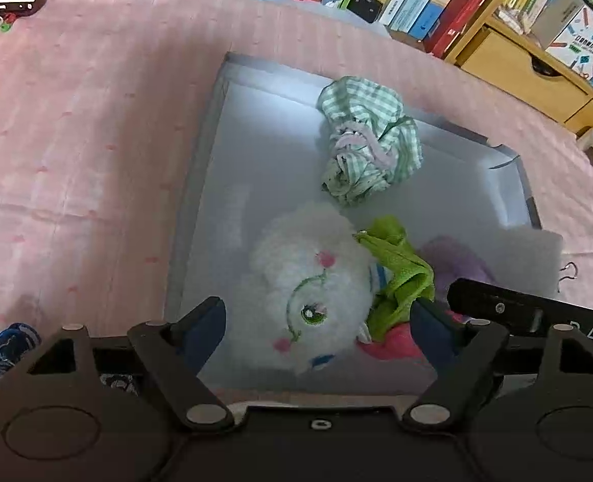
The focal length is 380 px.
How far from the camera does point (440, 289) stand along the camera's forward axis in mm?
217

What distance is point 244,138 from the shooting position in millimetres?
260

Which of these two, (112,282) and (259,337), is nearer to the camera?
(259,337)

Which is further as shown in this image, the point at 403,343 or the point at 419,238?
the point at 419,238

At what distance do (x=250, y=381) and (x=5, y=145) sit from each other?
0.722 ft

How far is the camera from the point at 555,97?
431mm

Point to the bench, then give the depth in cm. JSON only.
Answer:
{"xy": [68, 155], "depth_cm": 21.2}

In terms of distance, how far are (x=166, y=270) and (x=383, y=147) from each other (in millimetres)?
163

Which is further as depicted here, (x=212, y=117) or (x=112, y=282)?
(x=212, y=117)

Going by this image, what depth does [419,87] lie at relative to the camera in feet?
1.204

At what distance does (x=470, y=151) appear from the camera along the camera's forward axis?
32.6cm

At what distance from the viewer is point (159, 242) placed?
0.215 meters

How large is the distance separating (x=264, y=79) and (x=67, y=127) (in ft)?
0.495

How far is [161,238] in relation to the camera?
216mm

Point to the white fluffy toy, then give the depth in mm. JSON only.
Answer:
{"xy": [308, 293], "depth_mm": 172}

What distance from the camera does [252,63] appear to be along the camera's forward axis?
26.0cm

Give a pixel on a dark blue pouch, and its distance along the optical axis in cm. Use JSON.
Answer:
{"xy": [6, 349], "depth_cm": 14.4}

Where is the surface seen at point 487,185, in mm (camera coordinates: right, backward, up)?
(184, -332, 52)

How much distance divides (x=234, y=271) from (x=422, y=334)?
0.128m

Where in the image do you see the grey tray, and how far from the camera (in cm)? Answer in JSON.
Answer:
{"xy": [200, 176], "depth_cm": 22.9}

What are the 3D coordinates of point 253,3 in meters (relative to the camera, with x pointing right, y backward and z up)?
(-0.049, -0.340, 0.245)
